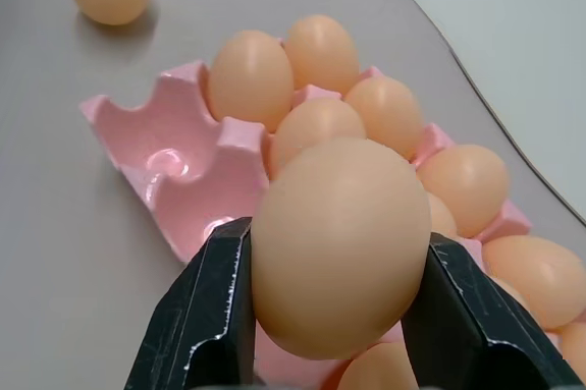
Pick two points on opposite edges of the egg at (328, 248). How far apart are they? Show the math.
True size ≈ 3.5 cm
Edge pixels: (252, 248), (427, 248)
Size in the image = 427 - 252 = 175 px
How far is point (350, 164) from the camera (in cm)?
8.0
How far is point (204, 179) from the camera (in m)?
0.163
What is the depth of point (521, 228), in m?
0.181
